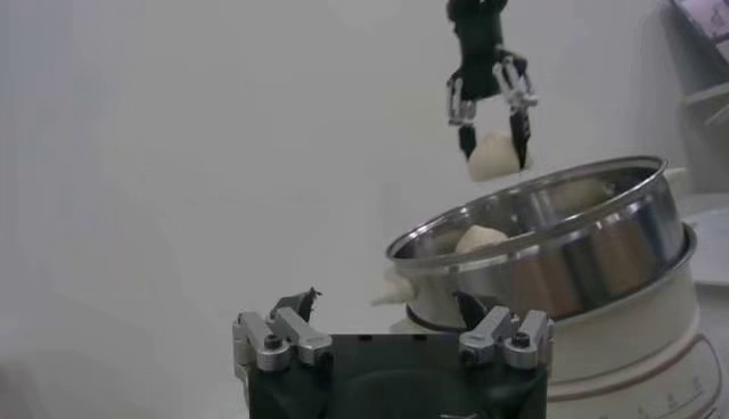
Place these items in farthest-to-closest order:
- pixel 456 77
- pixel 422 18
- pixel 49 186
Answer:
pixel 422 18 → pixel 49 186 → pixel 456 77

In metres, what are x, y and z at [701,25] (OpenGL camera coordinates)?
(0.788, 0.444, -0.875)

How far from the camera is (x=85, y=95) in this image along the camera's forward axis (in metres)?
0.594

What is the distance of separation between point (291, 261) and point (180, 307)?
7.91 inches

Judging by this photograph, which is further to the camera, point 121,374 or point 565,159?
point 565,159

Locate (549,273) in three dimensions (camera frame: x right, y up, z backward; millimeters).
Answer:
(140, -44, -284)

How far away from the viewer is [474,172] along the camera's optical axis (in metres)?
0.451

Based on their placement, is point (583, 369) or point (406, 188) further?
point (406, 188)

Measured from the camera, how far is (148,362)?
2.062 ft

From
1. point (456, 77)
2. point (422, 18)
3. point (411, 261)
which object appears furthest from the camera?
point (422, 18)

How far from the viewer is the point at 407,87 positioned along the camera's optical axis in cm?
74.3

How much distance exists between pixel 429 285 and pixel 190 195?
475mm

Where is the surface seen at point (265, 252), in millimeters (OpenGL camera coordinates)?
(-177, -65, -675)

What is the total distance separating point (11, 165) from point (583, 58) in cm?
112.0

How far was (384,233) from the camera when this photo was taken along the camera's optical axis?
73.4 centimetres

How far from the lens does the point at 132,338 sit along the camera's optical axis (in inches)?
24.44

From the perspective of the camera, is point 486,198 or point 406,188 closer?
point 486,198

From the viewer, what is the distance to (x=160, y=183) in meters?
0.625

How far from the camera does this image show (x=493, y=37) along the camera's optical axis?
1.383ft

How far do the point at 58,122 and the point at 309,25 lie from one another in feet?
1.454

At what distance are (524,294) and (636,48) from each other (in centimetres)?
92.5

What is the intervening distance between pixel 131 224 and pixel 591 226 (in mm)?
648

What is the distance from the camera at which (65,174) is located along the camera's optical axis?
0.589m
